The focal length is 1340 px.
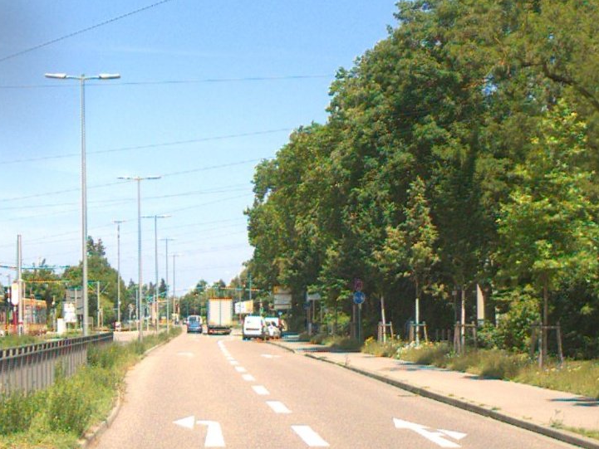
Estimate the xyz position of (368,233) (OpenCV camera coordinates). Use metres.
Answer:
(3.02, 0.41, 59.40)

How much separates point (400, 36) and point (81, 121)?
25100mm

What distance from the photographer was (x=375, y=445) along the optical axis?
16.3 meters

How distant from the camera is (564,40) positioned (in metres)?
32.7

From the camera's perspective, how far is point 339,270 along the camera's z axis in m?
70.3

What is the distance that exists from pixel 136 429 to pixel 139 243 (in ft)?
173

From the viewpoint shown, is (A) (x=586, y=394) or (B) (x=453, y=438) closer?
(B) (x=453, y=438)

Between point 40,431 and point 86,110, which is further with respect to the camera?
point 86,110

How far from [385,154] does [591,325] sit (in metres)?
18.2

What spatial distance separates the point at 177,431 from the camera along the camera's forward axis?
1785 cm

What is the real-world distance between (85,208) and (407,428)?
24.4m

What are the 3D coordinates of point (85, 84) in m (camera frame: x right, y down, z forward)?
(-6.68, -4.17, 41.97)

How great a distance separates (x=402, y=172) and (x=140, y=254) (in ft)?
58.1

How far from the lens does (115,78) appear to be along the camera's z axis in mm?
41634

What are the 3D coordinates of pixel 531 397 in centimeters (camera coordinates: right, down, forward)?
(421, 299, 2449)

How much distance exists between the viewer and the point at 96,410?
1881cm

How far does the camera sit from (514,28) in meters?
39.5

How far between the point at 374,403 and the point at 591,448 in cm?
896

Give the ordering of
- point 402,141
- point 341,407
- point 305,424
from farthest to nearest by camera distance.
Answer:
point 402,141 → point 341,407 → point 305,424

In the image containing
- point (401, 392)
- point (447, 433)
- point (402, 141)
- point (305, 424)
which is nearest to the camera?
point (447, 433)

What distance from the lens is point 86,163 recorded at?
41.7 meters

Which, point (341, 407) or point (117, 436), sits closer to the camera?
point (117, 436)

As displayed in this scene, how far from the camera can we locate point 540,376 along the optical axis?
95.5ft
